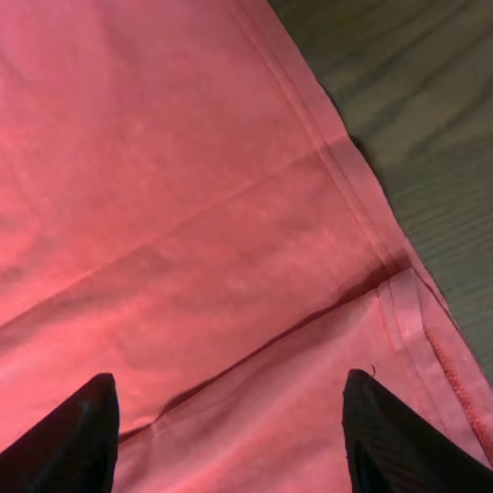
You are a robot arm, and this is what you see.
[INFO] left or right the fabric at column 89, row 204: left
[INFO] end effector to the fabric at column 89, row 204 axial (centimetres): 16.9
